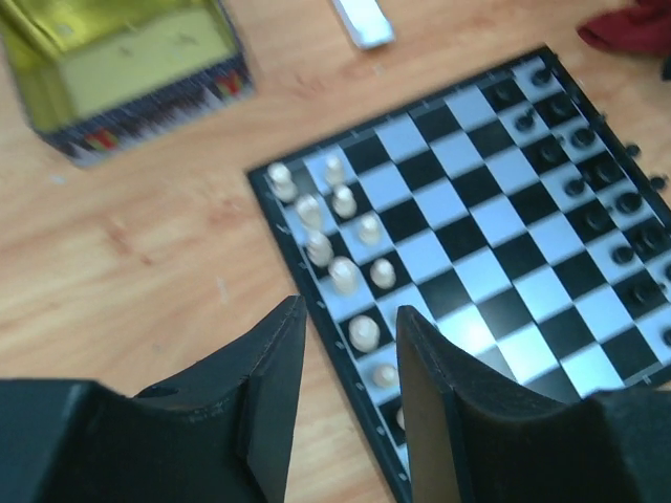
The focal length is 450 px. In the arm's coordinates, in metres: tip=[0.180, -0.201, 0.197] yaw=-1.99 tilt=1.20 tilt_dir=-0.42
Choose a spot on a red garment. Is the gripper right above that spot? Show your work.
Red garment: at (645, 28)
Going straight down, the gripper lands at: (350, 363)
Offset right in the picture ≈ 0.244 m
Offset up in the picture ≈ 0.277 m
Picture right, in the arm's axes = (cos(yaw), sin(yaw)) = (cos(-1.99), sin(-1.99)) = (-0.407, -0.913)
Picture up, in the arm's axes = (-sin(yaw), cos(yaw)) = (0.913, -0.407)
Move = offset right * picture right + offset up * picture up = 0.244 * (-0.407, -0.913) + 0.277 * (0.913, -0.407) = (0.154, -0.336) m
Target = tip + move = (0.180, -0.201) + (0.154, -0.336) = (0.334, -0.537) m
Length of the move = sqrt(0.154^2 + (-0.336)^2) = 0.370 m
Lined up (within 0.02 m)? 0.370 >= 0.02, so no
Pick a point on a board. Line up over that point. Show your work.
Board: at (558, 275)
Going straight down, the gripper lands at: (350, 363)
Offset right in the picture ≈ 0.152 m
Offset up in the picture ≈ 0.065 m
Picture right, in the arm's axes = (cos(yaw), sin(yaw)) = (cos(-1.99), sin(-1.99)) = (-0.407, -0.913)
Picture up, in the arm's axes = (-sin(yaw), cos(yaw)) = (0.913, -0.407)
Move = offset right * picture right + offset up * picture up = 0.152 * (-0.407, -0.913) + 0.065 * (0.913, -0.407) = (-0.003, -0.165) m
Target = tip + move = (0.180, -0.201) + (-0.003, -0.165) = (0.177, -0.366) m
Length of the move = sqrt((-0.003)^2 + (-0.165)^2) = 0.165 m
Already lined up (within 0.02 m)? 0.165 >= 0.02, so no
